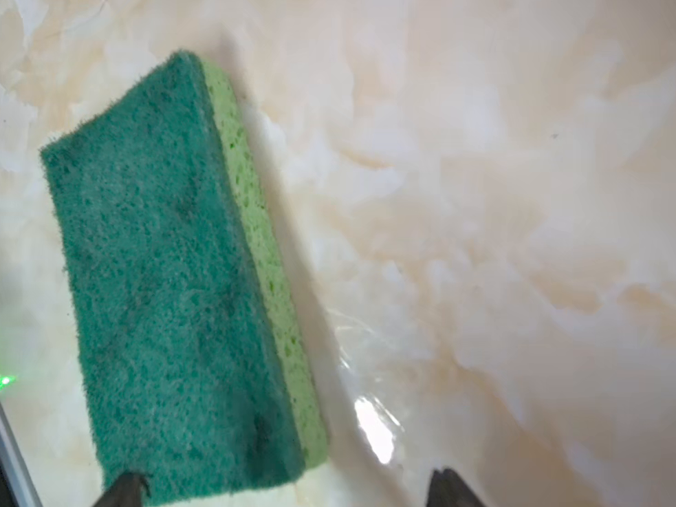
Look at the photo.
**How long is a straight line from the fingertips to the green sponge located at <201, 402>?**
approx. 4.0 centimetres

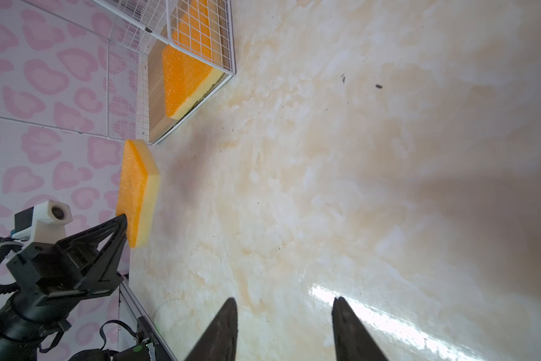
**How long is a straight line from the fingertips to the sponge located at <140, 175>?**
approx. 22.6 centimetres

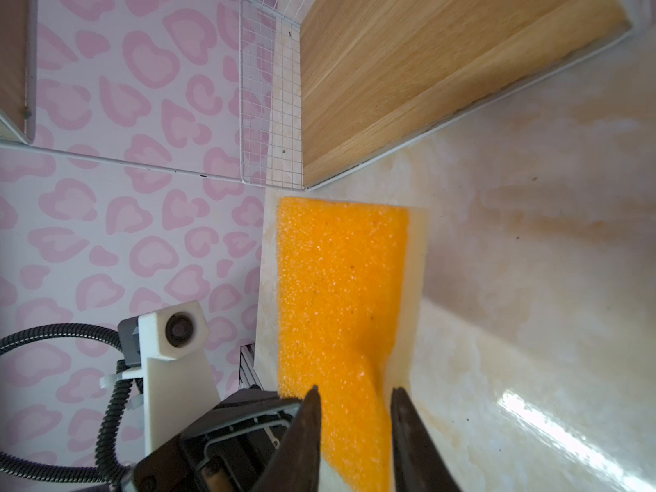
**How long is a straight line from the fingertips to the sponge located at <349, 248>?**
approx. 5.2 centimetres

